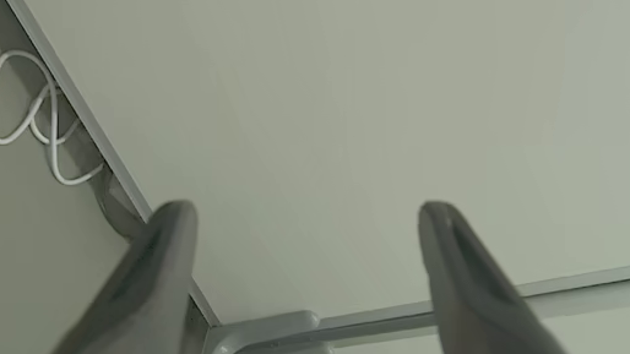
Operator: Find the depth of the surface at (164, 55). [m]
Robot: 0.728
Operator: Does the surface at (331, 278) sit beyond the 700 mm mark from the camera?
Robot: yes
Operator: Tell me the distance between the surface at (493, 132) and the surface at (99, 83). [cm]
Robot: 49.7
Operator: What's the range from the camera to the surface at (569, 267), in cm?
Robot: 84.7
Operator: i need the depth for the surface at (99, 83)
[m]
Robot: 0.759
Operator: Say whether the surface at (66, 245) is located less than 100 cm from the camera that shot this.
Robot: yes
